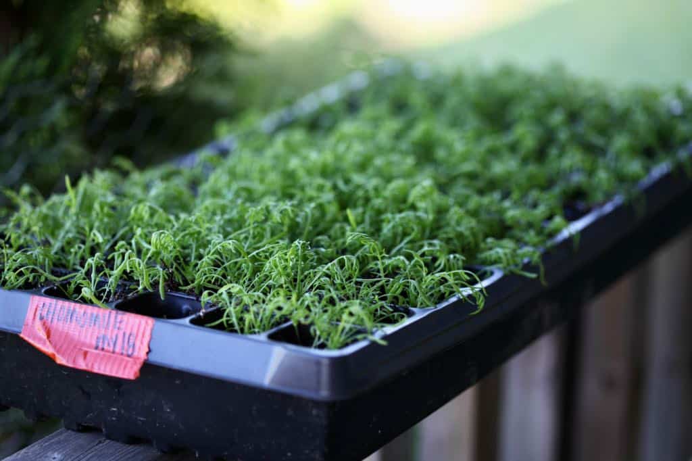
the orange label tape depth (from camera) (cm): 60.9
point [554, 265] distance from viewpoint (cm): 75.3
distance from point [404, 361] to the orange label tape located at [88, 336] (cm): 16.2
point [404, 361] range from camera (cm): 59.6
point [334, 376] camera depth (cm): 55.7
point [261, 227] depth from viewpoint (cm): 69.7
